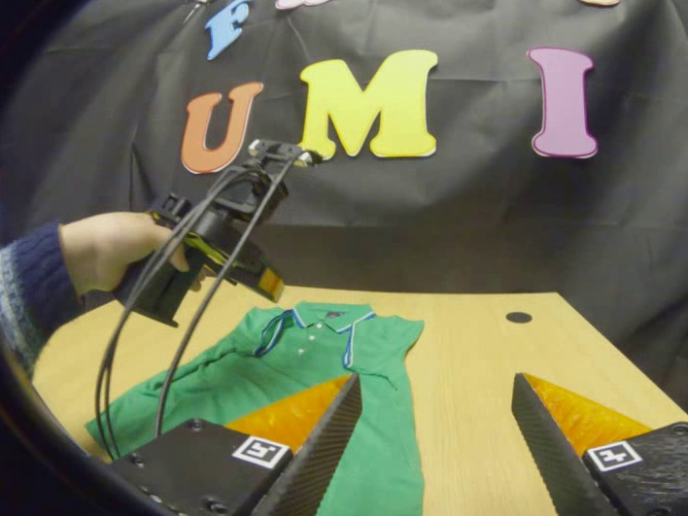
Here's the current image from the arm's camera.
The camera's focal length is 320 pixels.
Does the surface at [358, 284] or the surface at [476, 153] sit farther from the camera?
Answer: The surface at [358, 284].
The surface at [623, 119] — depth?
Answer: 399 mm.
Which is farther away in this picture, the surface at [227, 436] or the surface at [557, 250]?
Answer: The surface at [557, 250].
